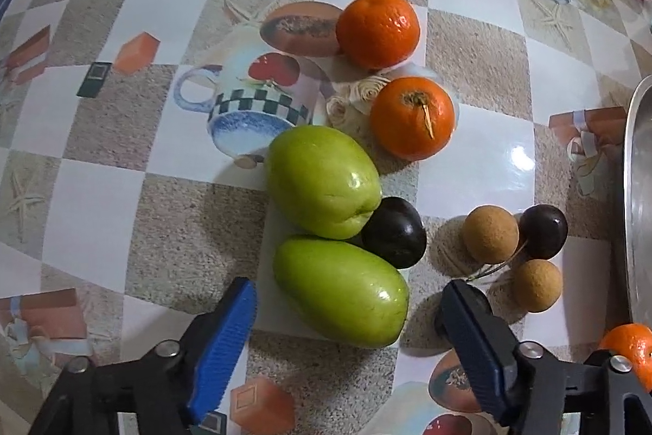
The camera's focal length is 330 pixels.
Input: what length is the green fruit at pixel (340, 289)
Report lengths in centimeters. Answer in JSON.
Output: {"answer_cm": 5.3}
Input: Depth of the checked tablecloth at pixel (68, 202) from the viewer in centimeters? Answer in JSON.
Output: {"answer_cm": 13.8}
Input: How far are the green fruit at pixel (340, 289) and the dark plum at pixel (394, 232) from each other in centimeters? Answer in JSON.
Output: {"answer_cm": 3.1}
